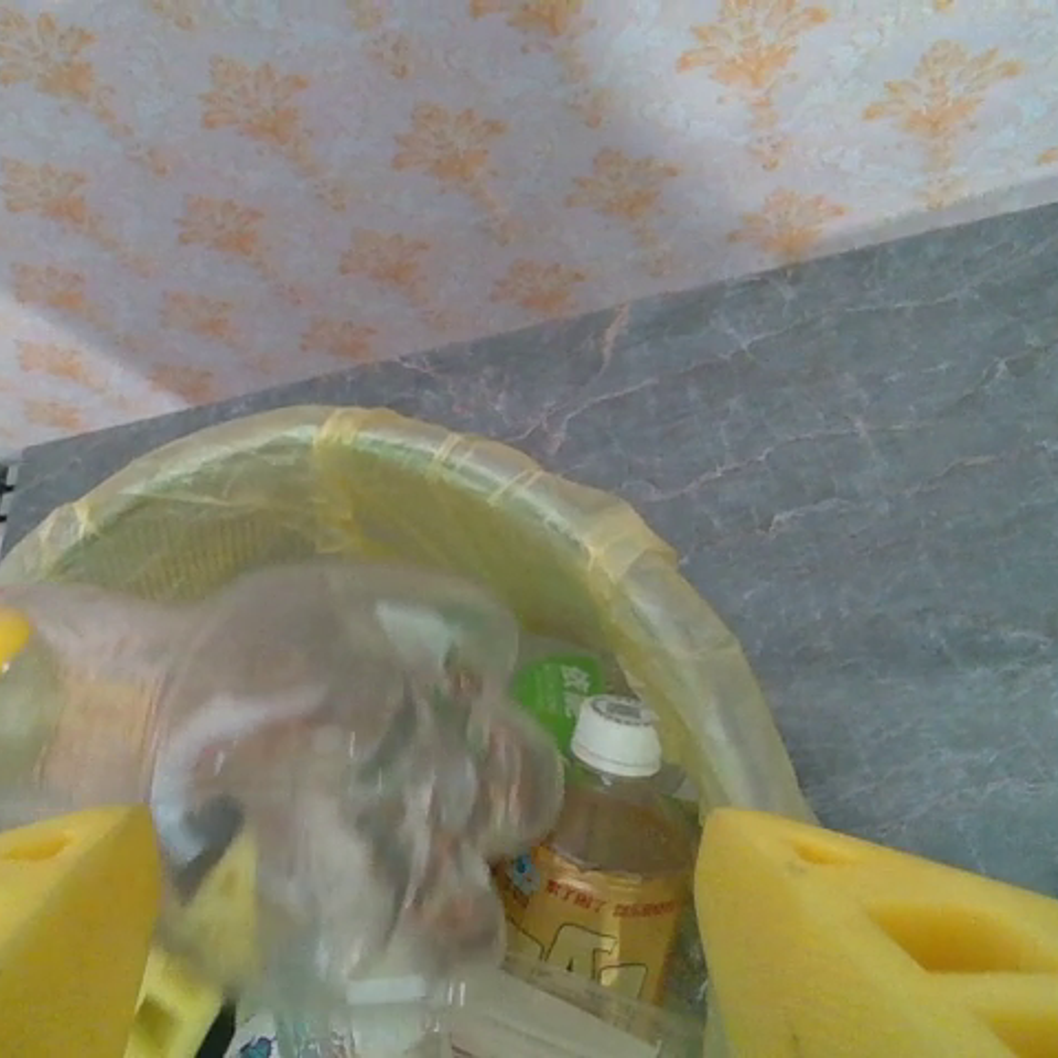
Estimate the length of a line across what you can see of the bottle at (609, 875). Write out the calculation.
Physical span ~ 7.7 cm
Opposite edges: (554, 987), (662, 771)
Span in the image = sqrt((662 - 554)**2 + (987 - 771)**2) = 241 px
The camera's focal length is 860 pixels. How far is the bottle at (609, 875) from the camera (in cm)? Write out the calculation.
Distance from the camera = focal length * physical span / span in the image = 860 * 7.7 / 241 = 27.5 cm
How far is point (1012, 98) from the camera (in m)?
0.38
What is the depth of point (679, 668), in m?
0.17
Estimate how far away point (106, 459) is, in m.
0.72
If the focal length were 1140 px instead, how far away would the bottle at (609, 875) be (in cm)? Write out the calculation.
Distance from the camera = focal length * physical span / span in the image = 1140 * 7.7 / 241 = 36.4 cm
